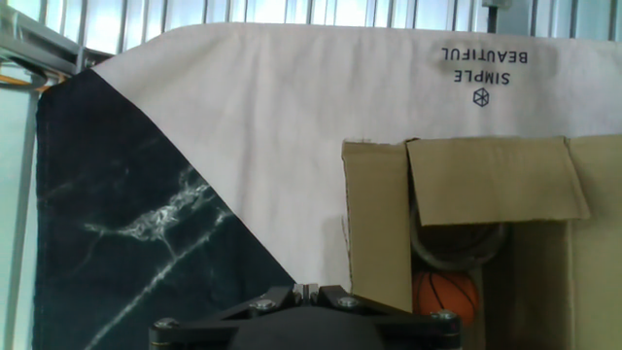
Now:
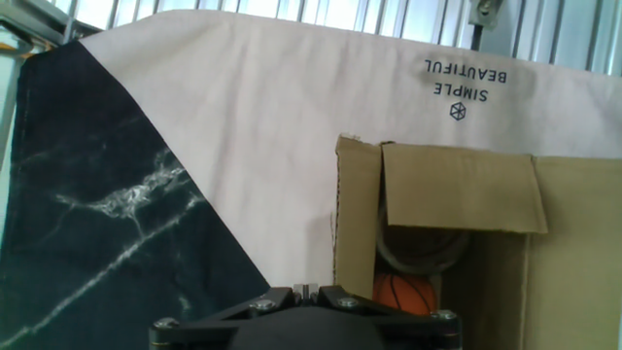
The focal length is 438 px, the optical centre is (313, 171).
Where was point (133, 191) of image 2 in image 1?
[160, 212]
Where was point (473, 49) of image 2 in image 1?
[490, 31]
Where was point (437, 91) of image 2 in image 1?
[458, 79]
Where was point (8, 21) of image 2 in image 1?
[18, 57]
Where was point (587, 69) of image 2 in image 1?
[610, 39]
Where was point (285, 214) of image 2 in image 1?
[314, 220]
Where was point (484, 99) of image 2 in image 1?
[507, 82]
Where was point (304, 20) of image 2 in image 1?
[314, 22]
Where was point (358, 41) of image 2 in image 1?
[370, 36]
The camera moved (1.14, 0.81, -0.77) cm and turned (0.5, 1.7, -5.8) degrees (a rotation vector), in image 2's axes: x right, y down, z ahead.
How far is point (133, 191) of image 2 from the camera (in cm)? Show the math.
Same point in image 1: (160, 212)
Lens distortion: small
Corrected for the turn = (160, 212) rotated by (-0.5, -1.7, 5.8) degrees = (142, 200)
Parallax in x = 142 - 133 = 9 px, too small to triangulate
Estimated depth: about 42.4 cm
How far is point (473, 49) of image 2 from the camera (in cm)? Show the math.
Same point in image 1: (490, 31)
Lens distortion: small
Corrected for the turn = (490, 31) rotated by (-0.5, -1.7, 5.8) degrees = (487, 54)
Parallax in x = 487 - 473 = 14 px
Pixels from centre = 487 - 313 = 174 px
Depth = (focal length * move right - pixels from centre * move ahead) / parallax = (438 * 1.14 - 174 * (-0.77)) / 14 = (499.32 - (-133.98)) / 14 = 633.3 / 14 = 45.2 cm
